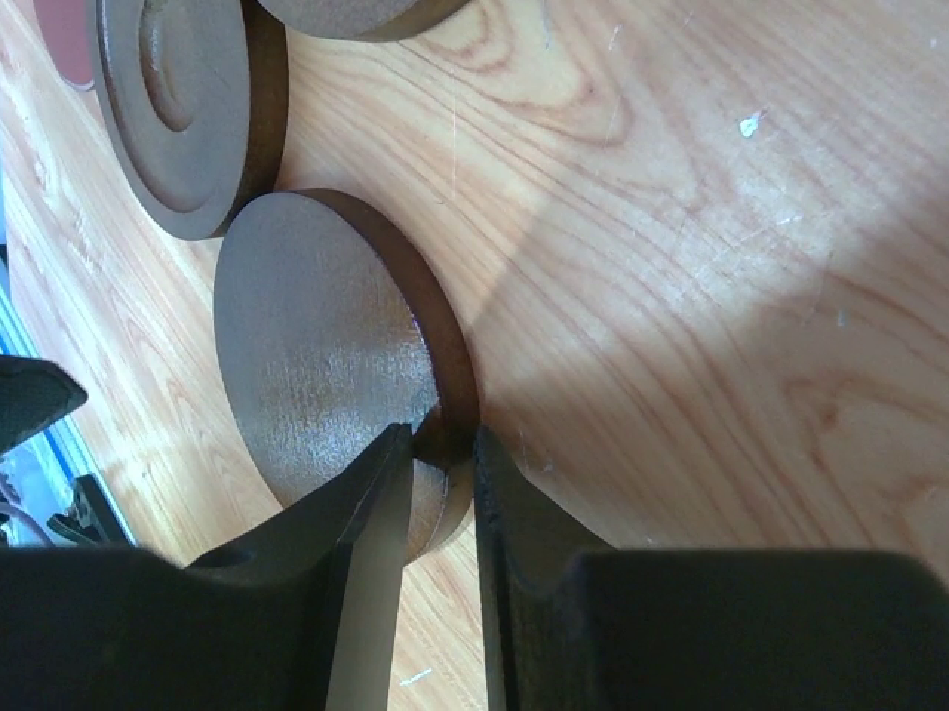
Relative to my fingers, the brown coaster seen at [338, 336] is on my left.
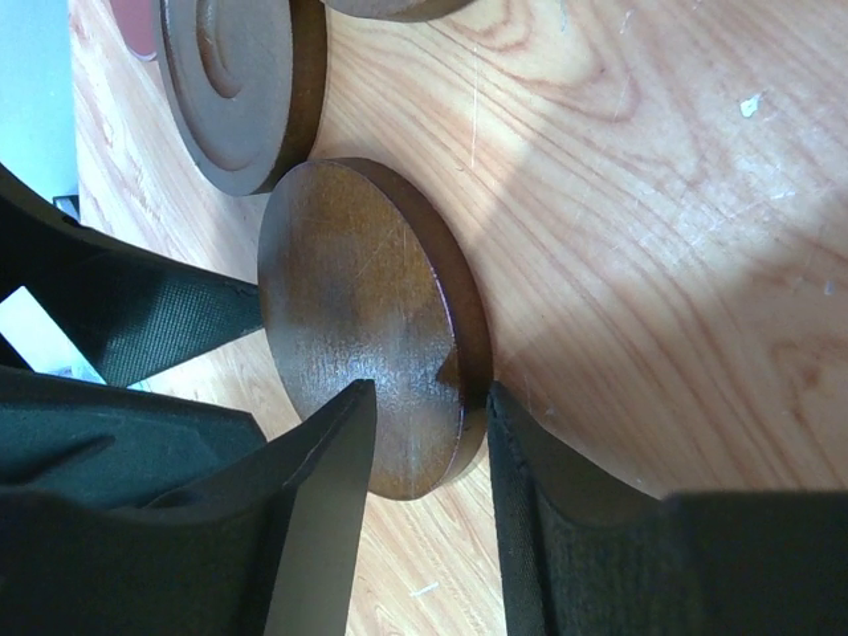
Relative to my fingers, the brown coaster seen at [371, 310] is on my left.
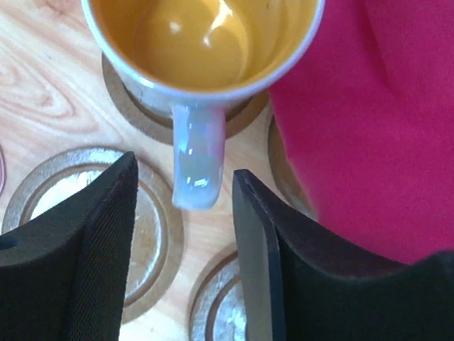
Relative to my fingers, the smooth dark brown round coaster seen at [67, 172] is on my left.
